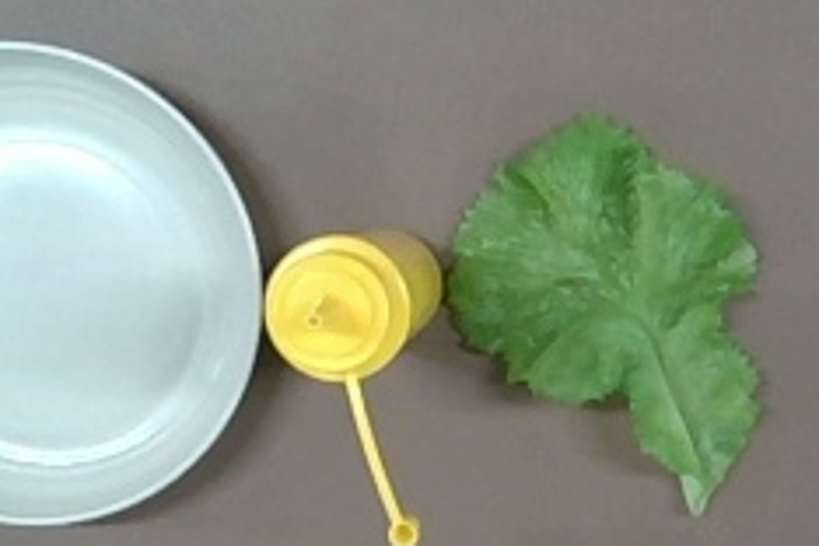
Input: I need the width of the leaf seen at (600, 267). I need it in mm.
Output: Roughly 144 mm.
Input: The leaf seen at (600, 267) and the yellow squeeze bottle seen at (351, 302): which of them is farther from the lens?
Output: The leaf.
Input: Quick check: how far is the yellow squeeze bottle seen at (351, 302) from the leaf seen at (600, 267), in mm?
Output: Roughly 164 mm.
